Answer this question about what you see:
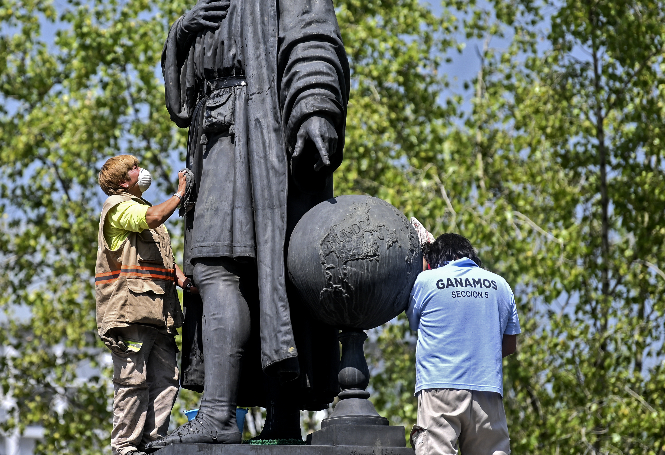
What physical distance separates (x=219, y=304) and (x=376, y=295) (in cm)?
93

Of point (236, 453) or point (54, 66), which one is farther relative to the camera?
point (54, 66)

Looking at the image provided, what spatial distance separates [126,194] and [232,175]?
1.43 metres

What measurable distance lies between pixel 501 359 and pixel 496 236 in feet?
71.6

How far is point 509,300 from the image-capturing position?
1383cm

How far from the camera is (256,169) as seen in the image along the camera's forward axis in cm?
1428

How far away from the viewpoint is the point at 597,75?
125 ft

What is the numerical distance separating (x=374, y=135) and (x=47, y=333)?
5.00 meters

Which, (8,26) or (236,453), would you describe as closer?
(236,453)

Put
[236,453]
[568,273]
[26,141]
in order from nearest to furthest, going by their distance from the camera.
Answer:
[236,453]
[568,273]
[26,141]

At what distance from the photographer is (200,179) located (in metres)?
14.8

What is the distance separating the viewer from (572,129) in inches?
1519

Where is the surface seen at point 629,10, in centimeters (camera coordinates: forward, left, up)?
(3782, -362, 265)

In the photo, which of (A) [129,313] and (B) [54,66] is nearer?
(A) [129,313]

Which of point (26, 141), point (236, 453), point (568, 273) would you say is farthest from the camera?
point (26, 141)

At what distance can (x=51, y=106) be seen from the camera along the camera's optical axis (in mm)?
42539

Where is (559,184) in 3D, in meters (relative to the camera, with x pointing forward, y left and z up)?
(37.10, -2.72, 0.51)

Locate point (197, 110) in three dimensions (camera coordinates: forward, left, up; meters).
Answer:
(15.12, 0.66, 0.57)

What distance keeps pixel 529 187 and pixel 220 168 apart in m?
25.0

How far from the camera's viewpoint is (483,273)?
45.2 ft

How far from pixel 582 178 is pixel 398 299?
2526 cm

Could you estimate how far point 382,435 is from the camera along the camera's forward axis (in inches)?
527

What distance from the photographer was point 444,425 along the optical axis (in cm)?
1325
